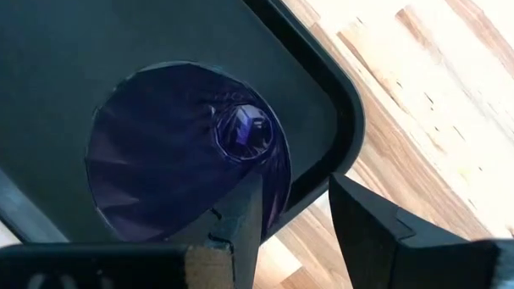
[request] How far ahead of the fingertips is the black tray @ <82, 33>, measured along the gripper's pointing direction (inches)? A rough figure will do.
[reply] 8 in.
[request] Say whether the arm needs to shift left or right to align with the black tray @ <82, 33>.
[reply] Left.
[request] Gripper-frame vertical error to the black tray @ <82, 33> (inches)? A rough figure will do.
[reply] 2 in up.
